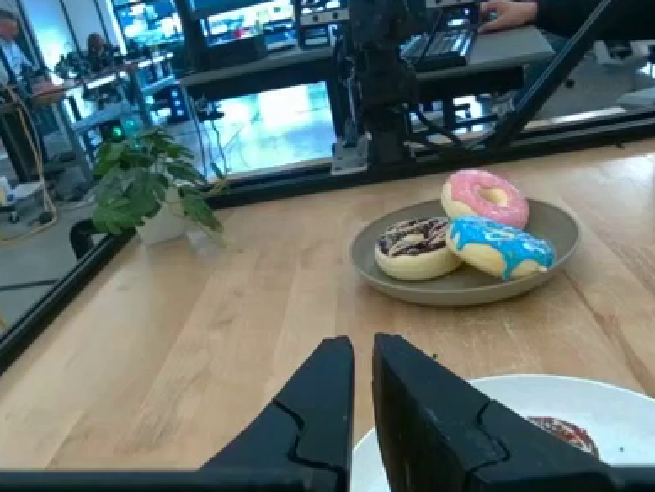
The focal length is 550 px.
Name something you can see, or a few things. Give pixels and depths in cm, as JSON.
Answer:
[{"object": "grey plate", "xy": [554, 256], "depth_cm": 45.5}, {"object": "white plate", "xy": [639, 417], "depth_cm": 28.6}]

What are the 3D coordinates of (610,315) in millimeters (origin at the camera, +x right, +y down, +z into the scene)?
(200, 50, 392)

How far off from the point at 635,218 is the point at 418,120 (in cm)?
37.8

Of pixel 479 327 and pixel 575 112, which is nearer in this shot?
pixel 479 327

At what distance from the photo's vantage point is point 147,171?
2.172 ft

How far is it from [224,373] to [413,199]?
0.343m

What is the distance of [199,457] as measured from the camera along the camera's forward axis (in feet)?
1.123

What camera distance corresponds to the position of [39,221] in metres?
3.667

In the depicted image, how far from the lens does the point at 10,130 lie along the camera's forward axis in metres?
3.550

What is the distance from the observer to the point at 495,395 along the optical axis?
0.324 meters

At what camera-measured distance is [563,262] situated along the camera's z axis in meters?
0.425

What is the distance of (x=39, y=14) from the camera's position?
3.992m

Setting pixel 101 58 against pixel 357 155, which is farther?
pixel 101 58

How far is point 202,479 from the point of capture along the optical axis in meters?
0.035

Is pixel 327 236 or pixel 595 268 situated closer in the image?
pixel 595 268

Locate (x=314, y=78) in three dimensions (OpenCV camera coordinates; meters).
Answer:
(-0.031, -0.365, 1.194)

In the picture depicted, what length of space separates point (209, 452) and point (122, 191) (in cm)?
39.8

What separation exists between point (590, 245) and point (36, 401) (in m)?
0.486
